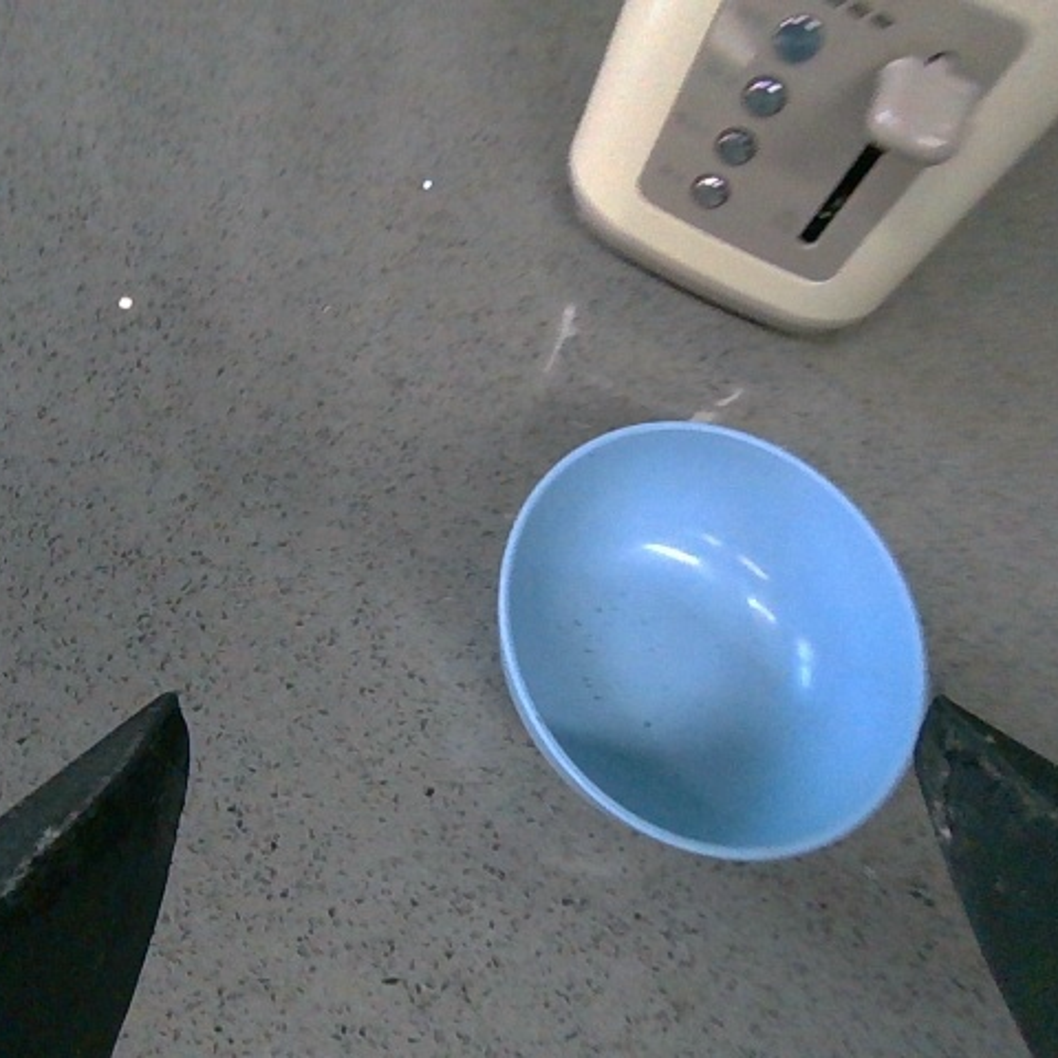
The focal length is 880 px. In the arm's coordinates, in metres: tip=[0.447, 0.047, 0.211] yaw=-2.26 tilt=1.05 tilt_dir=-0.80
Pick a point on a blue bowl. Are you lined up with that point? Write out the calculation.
Blue bowl: at (713, 627)
Spot straight below the gripper: (369, 910)
Offset right in the image: about 0.111 m
Offset up in the image: about 0.093 m
Image right, in the arm's axes = (cos(yaw), sin(yaw)) = (cos(-2.26), sin(-2.26)) = (-0.636, -0.772)
Image up, in the arm's axes = (-sin(yaw), cos(yaw)) = (0.772, -0.636)
Move = offset right * image right + offset up * image up = 0.111 * (-0.636, -0.772) + 0.093 * (0.772, -0.636) = (0.001, -0.145) m
New position = tip + move = (0.447, 0.047) + (0.001, -0.145) = (0.448, -0.098) m
Distance to move = sqrt(0.001^2 + (-0.145)^2) = 0.145 m
Lined up (within 0.02 m)? 0.145 >= 0.02, so no
